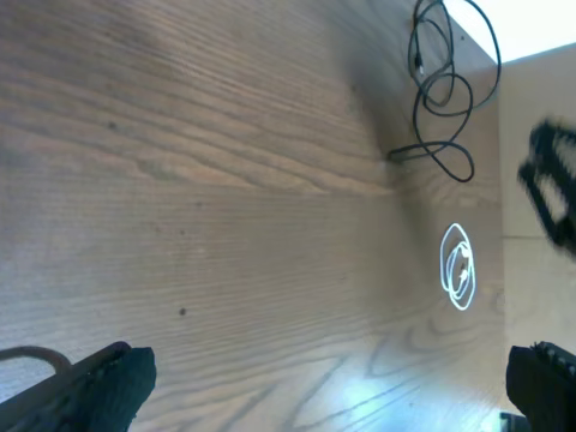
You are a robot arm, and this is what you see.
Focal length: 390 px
> Which is at a greater distance from the camera, pixel (x=313, y=46) or pixel (x=101, y=136)?
I'd go with pixel (x=313, y=46).
> Calculate the distance from pixel (x=81, y=389) to pixel (x=101, y=136). Measure in cm.
21.8 centimetres or so.
> In three-dimensional space, how far apart are pixel (x=33, y=249) and pixel (x=384, y=77)? Measure in cm.
They're about 44.3 centimetres apart.
> Tell me the distance from the viewpoint to pixel (x=229, y=268). Measure in cm.
About 32.9 centimetres from the camera.
> I'd like the distance from the camera to pixel (x=454, y=154). Measure in cm.
I'd say 68.0 centimetres.
